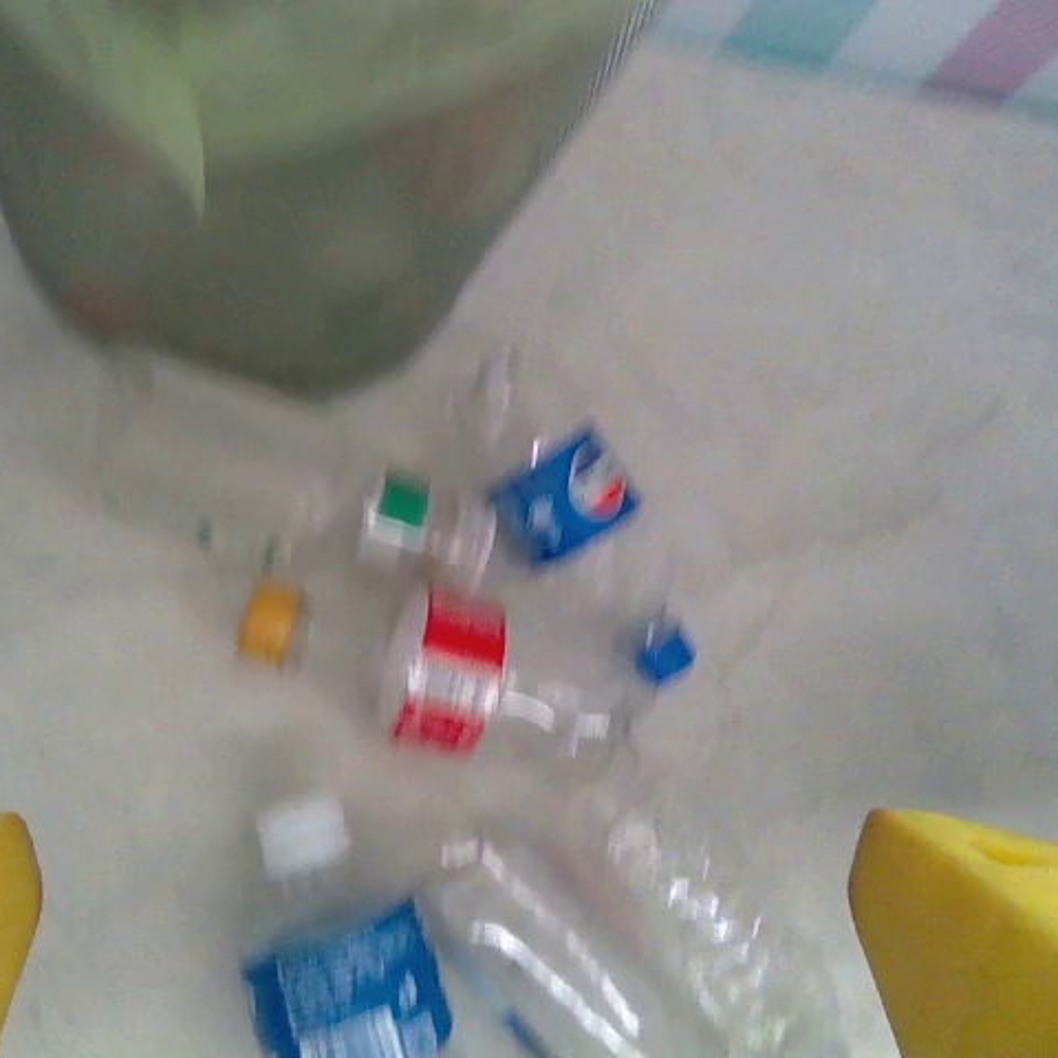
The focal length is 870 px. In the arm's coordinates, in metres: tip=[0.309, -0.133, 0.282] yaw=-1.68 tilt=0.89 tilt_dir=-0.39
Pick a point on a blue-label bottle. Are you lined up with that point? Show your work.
Blue-label bottle: at (351, 981)
Going straight down, the gripper lands at: (223, 881)
Gap right in the picture ≈ 0.036 m
Gap up in the picture ≈ -0.030 m
Picture right, in the arm's axes = (cos(yaw), sin(yaw)) = (cos(-1.68), sin(-1.68)) = (-0.109, -0.994)
Picture up, in the arm's axes = (-sin(yaw), cos(yaw)) = (0.994, -0.109)
Move = gap right * picture right + gap up * picture up = 0.036 * (-0.109, -0.994) + (-0.030) * (0.994, -0.109) = (-0.034, -0.033) m
New position = tip + move = (0.309, -0.133) + (-0.034, -0.033) = (0.275, -0.166) m
Distance to move = sqrt((-0.034)^2 + (-0.033)^2) = 0.047 m
Lined up (within 0.02 m)? 0.047 >= 0.02, so no
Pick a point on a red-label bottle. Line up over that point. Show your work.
Red-label bottle: at (450, 662)
Going straight down, the gripper lands at: (223, 881)
Gap right in the picture ≈ 0.069 m
Gap up in the picture ≈ 0.072 m
Picture right, in the arm's axes = (cos(yaw), sin(yaw)) = (cos(-1.68), sin(-1.68)) = (-0.109, -0.994)
Picture up, in the arm's axes = (-sin(yaw), cos(yaw)) = (0.994, -0.109)
Move = gap right * picture right + gap up * picture up = 0.069 * (-0.109, -0.994) + 0.072 * (0.994, -0.109) = (0.064, -0.076) m
New position = tip + move = (0.309, -0.133) + (0.064, -0.076) = (0.373, -0.209) m
Distance to move = sqrt(0.064^2 + (-0.076)^2) = 0.099 m
Already lined up (within 0.02 m)? 0.099 >= 0.02, so no
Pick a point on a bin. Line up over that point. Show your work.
Bin: at (296, 265)
Going straight down, the gripper lands at: (223, 881)
Gap right in the picture ≈ -0.004 m
Gap up in the picture ≈ 0.176 m
Picture right, in the arm's axes = (cos(yaw), sin(yaw)) = (cos(-1.68), sin(-1.68)) = (-0.109, -0.994)
Picture up, in the arm's axes = (-sin(yaw), cos(yaw)) = (0.994, -0.109)
Move = gap right * picture right + gap up * picture up = -0.004 * (-0.109, -0.994) + 0.176 * (0.994, -0.109) = (0.175, -0.015) m
New position = tip + move = (0.309, -0.133) + (0.175, -0.015) = (0.484, -0.148) m
Distance to move = sqrt(0.175^2 + (-0.015)^2) = 0.176 m
Already lined up (within 0.02 m)? 0.176 >= 0.02, so no
